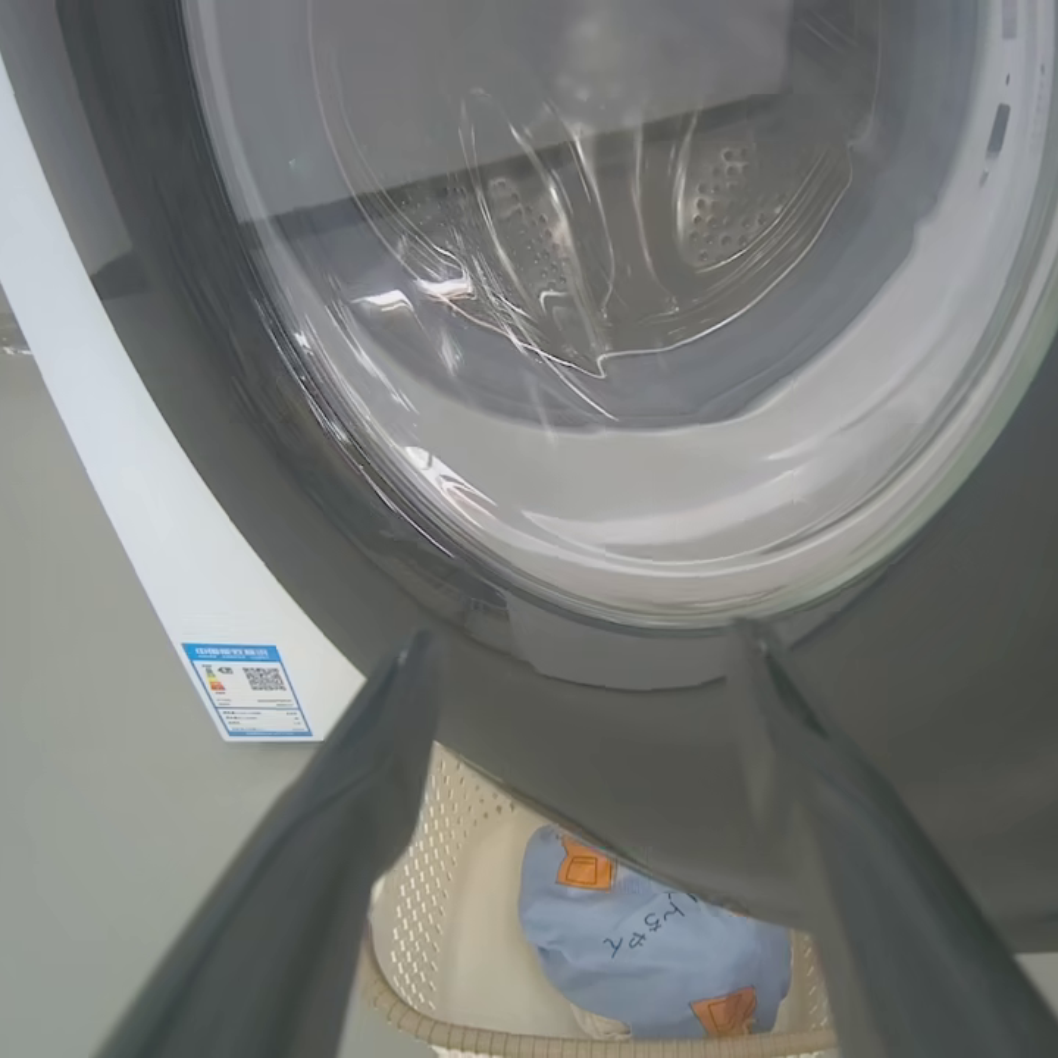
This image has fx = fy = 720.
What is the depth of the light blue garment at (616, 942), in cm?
40.0
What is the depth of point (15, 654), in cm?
65.8
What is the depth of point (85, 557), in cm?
76.5
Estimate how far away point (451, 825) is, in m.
0.513
